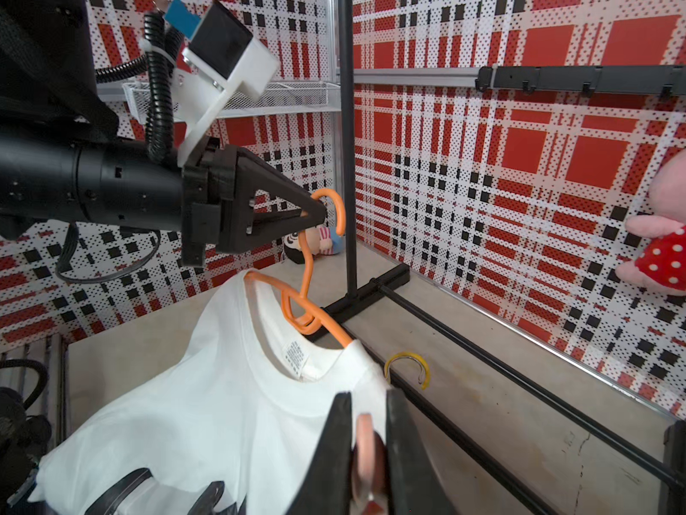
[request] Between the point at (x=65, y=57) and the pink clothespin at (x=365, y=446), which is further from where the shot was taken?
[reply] point at (x=65, y=57)
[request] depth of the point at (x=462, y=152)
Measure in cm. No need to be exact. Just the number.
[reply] 61
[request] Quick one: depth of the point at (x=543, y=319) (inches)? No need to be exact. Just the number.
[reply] 23
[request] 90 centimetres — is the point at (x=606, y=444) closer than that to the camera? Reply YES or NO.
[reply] YES
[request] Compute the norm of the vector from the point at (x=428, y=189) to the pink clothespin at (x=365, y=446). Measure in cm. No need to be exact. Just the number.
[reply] 71
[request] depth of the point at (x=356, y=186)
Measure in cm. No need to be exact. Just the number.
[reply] 93
